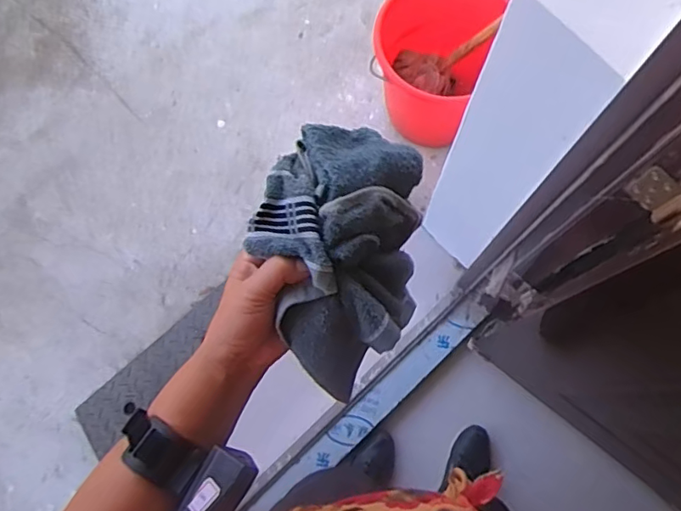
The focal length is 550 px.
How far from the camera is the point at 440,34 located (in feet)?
4.97

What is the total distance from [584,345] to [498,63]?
0.81 meters

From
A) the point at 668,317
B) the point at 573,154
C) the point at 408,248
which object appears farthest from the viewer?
the point at 408,248

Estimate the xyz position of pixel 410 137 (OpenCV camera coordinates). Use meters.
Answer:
(0.204, -0.343, 1.610)

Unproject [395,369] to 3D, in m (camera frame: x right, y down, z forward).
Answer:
(0.130, 0.271, 1.312)

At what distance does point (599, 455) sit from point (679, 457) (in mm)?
161

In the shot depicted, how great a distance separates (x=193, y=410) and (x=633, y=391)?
1152mm

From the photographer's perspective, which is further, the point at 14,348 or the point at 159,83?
the point at 159,83

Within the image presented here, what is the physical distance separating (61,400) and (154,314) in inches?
12.08

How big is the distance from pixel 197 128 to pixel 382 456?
41.23 inches

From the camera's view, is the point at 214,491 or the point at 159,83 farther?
the point at 159,83

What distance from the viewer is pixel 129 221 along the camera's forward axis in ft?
5.10

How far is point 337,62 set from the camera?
5.575 feet

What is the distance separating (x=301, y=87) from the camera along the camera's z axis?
1.68 metres

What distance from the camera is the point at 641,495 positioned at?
1223 mm

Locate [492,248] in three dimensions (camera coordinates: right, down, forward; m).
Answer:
(0.275, -0.013, 1.000)

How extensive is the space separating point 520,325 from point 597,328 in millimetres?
169

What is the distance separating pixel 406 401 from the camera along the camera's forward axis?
131.1 centimetres

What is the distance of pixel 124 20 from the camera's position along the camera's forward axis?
1.71 meters

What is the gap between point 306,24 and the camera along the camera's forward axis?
174.7 cm

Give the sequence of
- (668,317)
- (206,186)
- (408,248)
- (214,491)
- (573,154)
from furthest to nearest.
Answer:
(206,186), (408,248), (668,317), (573,154), (214,491)

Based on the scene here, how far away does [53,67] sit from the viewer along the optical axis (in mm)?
1622

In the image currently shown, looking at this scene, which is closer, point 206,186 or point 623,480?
point 623,480
